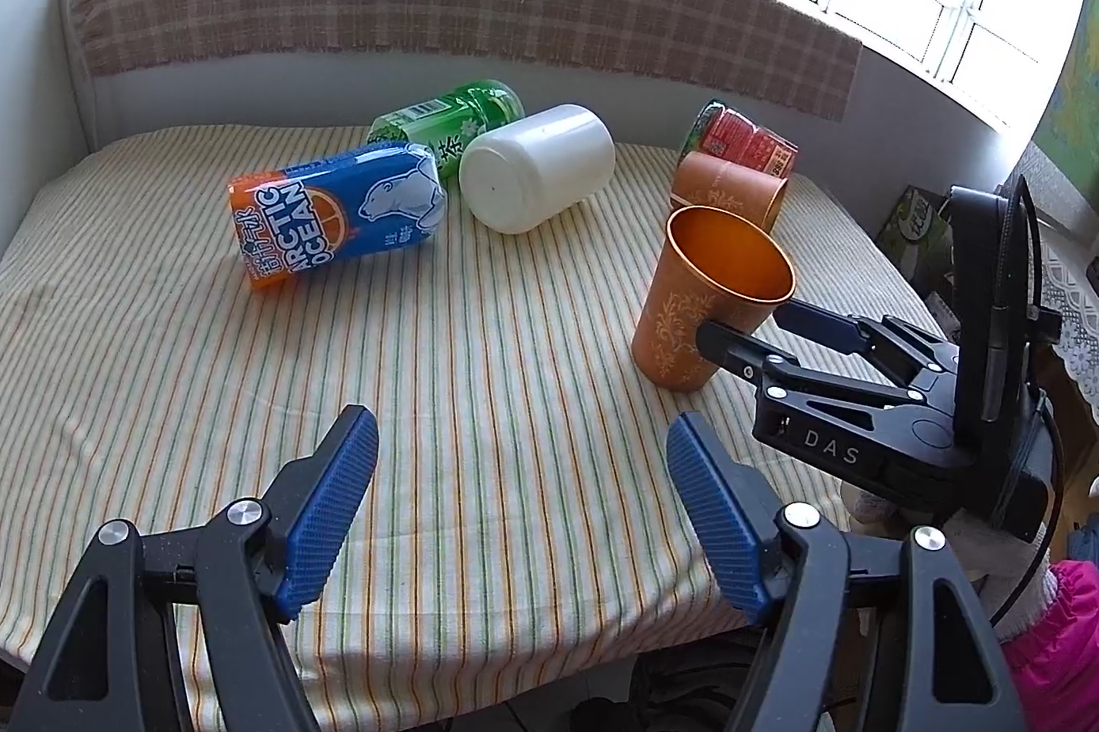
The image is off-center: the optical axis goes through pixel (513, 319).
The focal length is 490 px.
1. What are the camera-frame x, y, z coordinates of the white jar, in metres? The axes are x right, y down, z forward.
(0.016, -0.082, 0.297)
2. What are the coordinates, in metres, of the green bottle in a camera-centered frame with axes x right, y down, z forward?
(-0.047, -0.124, 0.333)
